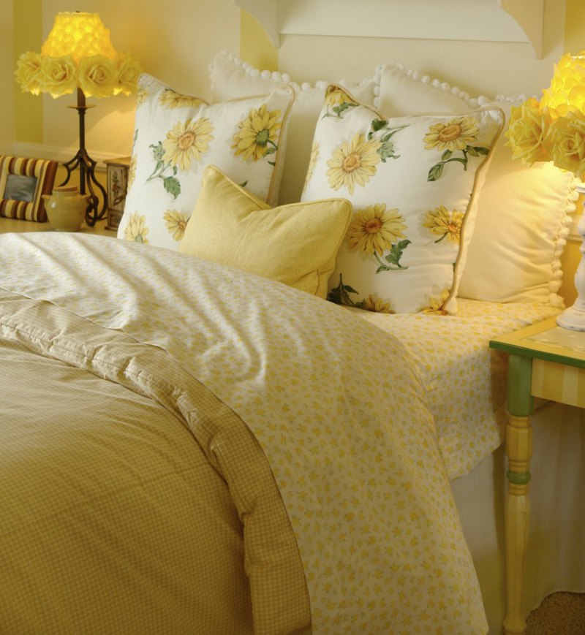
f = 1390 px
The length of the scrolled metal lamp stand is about 1.4 feet.
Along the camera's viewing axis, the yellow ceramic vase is 13.7 feet out.
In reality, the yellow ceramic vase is 0.5 feet wide.
